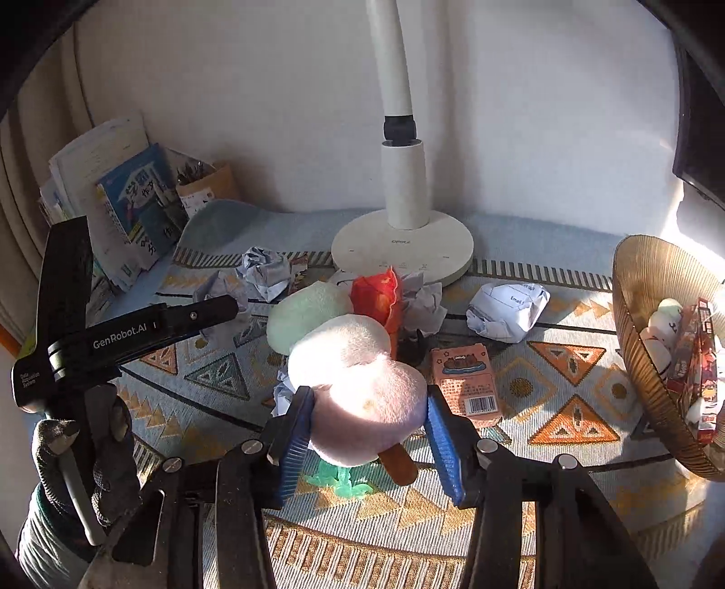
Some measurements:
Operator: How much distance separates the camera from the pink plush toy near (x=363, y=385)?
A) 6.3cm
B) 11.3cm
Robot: B
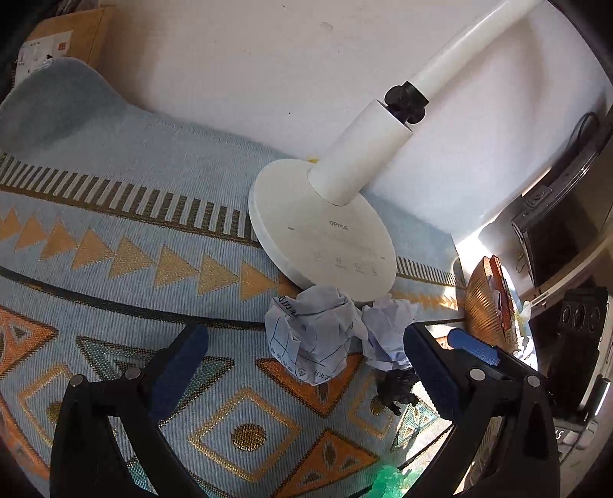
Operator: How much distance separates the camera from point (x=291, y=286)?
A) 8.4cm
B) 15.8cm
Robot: B
